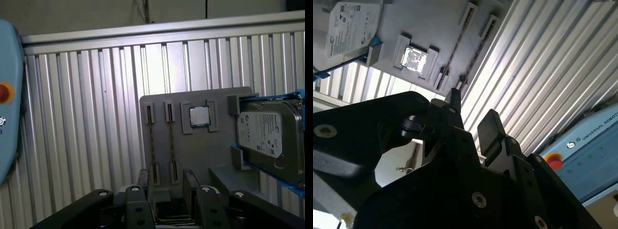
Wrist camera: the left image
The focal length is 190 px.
> Quick check: width of the little silver processor seen at (x=200, y=116) in cm?
roughly 3.5 cm
> How far from the camera would you say the little silver processor seen at (x=200, y=116) is in cm?
roughly 33.2 cm
> Depth estimate for the grey holder seen at (x=219, y=143), please. Use cm.
roughly 34.5 cm
> Quick one: the ram seen at (x=171, y=143) or the hard drive seen at (x=267, y=134), which is farther out from the camera?
the ram
